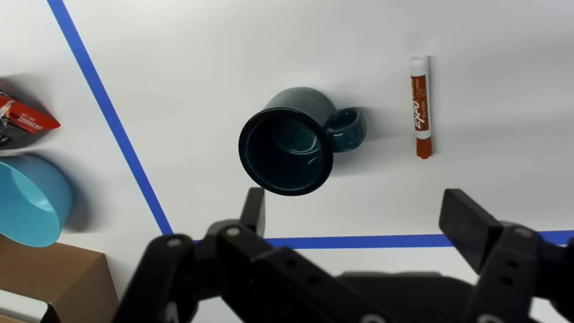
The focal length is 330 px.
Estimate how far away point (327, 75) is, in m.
0.39
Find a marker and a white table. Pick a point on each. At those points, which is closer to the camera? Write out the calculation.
Marker: at (421, 103), depth ≈ 36.5 cm
White table: at (188, 80), depth ≈ 43.1 cm
Compare the depths: 36.5 < 43.1
Answer: marker
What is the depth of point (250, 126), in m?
0.34
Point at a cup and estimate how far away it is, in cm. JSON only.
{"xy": [301, 101], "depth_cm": 35.0}
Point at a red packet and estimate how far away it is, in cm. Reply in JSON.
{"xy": [27, 118], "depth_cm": 49.4}
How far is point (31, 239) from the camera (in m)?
0.59
